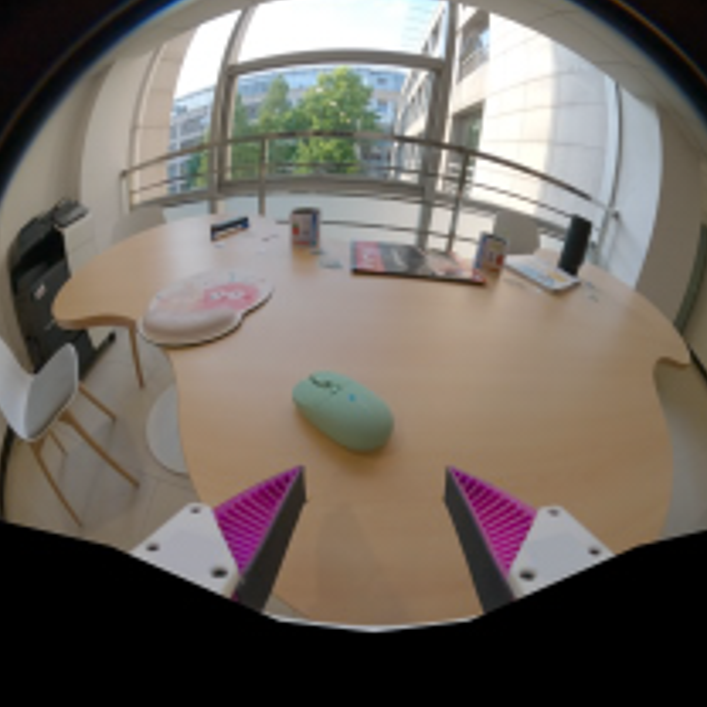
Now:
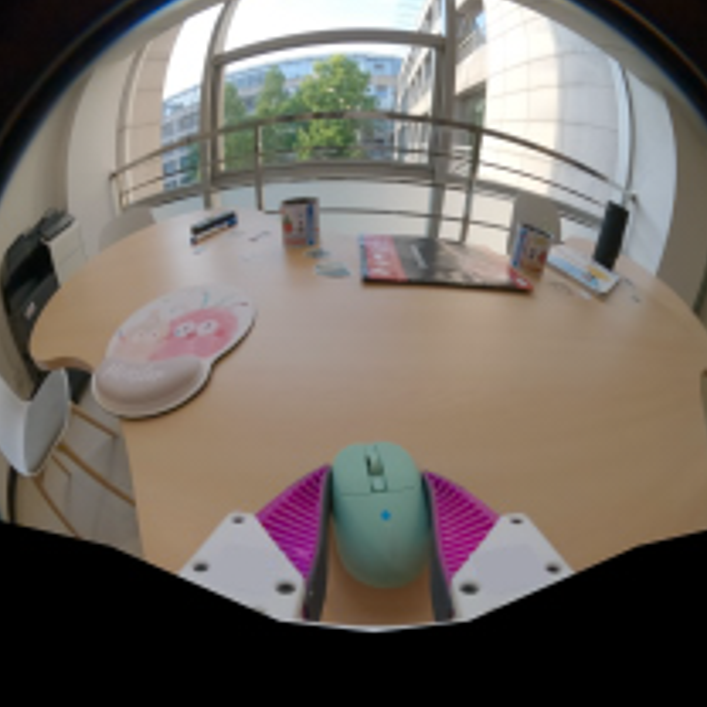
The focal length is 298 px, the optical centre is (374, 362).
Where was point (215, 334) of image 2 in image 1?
[243, 298]
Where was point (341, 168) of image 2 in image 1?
[338, 184]
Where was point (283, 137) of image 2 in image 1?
[283, 149]
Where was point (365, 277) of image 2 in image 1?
[353, 268]
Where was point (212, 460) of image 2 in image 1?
[243, 366]
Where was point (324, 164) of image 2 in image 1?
[323, 179]
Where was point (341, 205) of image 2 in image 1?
[338, 219]
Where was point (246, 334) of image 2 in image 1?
[267, 299]
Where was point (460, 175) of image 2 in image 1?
[448, 193]
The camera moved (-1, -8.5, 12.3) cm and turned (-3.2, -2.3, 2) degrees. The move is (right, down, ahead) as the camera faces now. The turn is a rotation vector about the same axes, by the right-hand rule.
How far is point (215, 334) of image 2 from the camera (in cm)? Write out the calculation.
Same point in image 1: (243, 298)
Lens distortion: too large to triangulate
Depth: about 30.4 cm
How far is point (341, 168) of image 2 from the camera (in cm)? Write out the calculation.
Same point in image 1: (338, 184)
Lens distortion: too large to triangulate
Depth: about 153.9 cm
